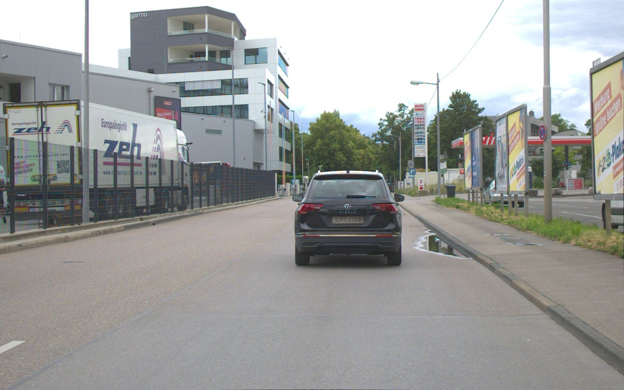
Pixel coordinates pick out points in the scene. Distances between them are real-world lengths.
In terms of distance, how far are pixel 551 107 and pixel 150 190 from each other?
14.9m

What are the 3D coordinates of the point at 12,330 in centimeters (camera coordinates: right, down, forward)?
(-293, 136, 1099)

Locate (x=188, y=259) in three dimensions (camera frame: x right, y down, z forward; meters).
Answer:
(-2.21, 1.24, 20.28)

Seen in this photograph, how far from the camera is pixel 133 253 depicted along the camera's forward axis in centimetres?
2222

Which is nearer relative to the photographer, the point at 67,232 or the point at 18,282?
the point at 18,282

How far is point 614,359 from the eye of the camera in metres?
9.20

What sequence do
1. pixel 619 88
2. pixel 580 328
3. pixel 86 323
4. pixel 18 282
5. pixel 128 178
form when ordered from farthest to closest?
pixel 128 178
pixel 619 88
pixel 18 282
pixel 86 323
pixel 580 328

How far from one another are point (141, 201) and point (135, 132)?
5347 millimetres

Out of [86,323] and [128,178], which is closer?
[86,323]

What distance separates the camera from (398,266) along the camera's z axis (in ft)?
60.4

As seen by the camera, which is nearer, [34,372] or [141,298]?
[34,372]

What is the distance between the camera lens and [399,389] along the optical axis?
807 cm

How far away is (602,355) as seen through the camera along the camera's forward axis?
9.58 m

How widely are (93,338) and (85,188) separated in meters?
19.2

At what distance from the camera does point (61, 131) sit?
36417mm

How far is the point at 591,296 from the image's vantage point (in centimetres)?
1326

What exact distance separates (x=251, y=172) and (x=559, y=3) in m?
41.1

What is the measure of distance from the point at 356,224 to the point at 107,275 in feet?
13.1

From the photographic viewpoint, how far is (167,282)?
15.9 m

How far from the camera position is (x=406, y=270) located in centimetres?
1796

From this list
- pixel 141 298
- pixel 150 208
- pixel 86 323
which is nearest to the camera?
pixel 86 323

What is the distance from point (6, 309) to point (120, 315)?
142 cm

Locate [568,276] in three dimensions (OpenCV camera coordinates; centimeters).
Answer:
(366, 120, 1575)
